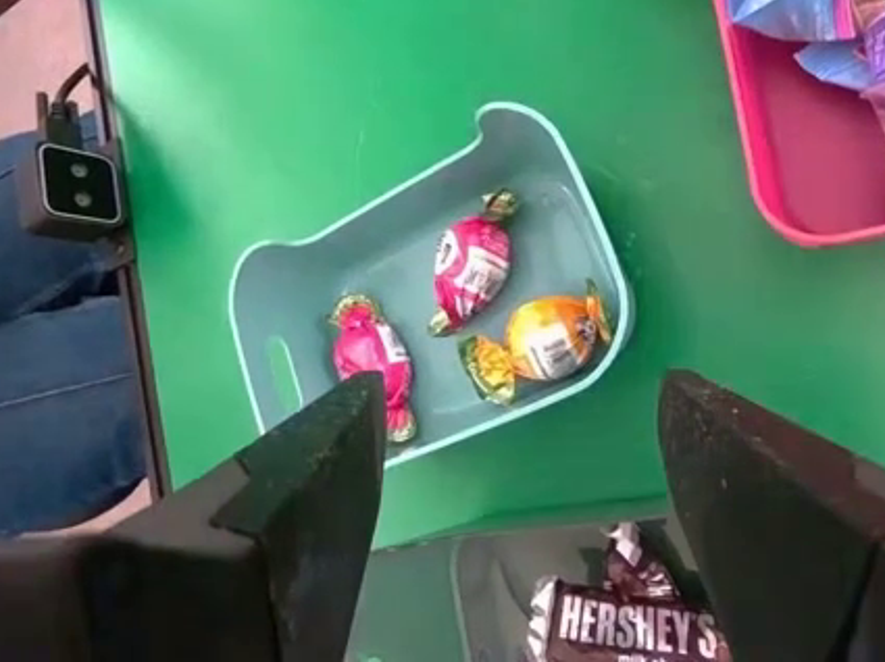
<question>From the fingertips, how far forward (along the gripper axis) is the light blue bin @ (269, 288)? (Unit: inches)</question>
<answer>7.0 inches</answer>
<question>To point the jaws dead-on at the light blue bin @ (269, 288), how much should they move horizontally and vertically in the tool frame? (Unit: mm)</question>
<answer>left: 95 millimeters / down: 48 millimeters</answer>
